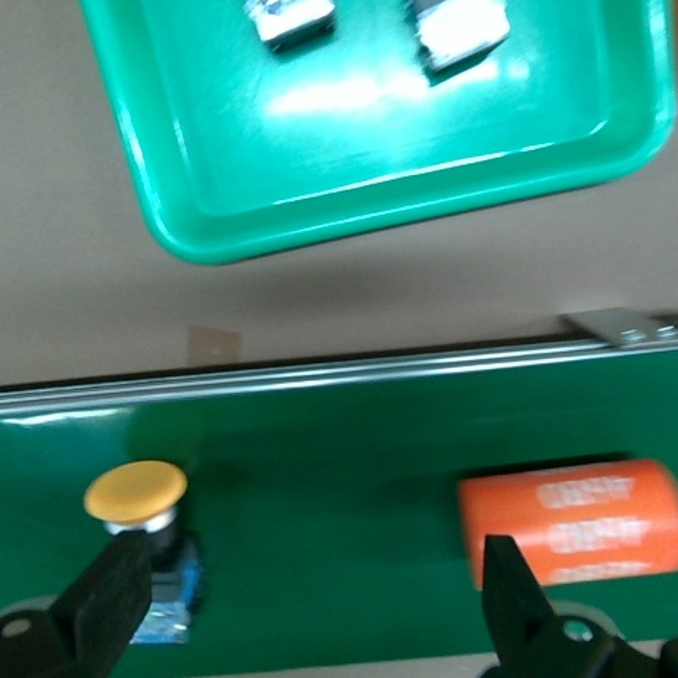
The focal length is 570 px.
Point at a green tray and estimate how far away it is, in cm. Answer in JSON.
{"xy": [262, 152], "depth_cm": 28.6}
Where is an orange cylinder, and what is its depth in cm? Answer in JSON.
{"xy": [606, 519], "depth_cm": 23.0}
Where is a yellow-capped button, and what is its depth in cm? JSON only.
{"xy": [136, 493], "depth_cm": 22.7}
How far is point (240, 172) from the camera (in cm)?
28.8
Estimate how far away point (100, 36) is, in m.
0.25
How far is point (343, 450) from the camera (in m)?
0.25
